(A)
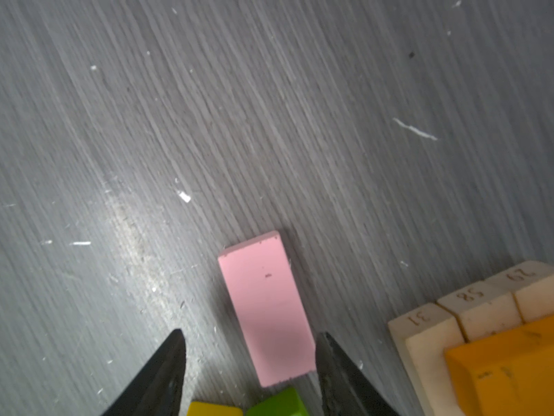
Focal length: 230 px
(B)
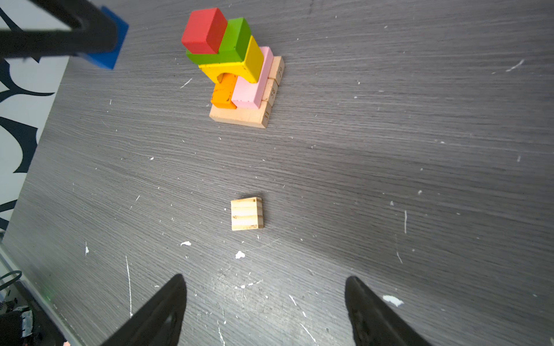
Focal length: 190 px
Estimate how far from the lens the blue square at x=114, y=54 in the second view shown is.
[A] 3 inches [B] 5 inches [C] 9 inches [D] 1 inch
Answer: [B] 5 inches
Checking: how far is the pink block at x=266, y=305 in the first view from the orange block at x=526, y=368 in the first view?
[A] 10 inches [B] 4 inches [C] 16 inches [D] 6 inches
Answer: [B] 4 inches
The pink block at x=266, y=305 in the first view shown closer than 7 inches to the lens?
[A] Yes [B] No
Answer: [A] Yes
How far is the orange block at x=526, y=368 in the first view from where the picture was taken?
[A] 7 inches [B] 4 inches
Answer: [B] 4 inches
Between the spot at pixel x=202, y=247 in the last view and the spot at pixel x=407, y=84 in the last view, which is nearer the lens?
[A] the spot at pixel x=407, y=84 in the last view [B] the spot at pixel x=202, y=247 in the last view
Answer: [A] the spot at pixel x=407, y=84 in the last view
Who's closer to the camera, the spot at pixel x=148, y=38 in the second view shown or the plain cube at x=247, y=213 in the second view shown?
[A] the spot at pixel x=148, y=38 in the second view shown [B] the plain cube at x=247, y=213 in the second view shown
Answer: [B] the plain cube at x=247, y=213 in the second view shown
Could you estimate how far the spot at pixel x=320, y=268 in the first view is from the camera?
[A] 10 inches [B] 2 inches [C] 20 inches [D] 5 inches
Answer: [D] 5 inches
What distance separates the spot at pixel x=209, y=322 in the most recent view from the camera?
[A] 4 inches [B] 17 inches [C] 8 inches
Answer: [C] 8 inches
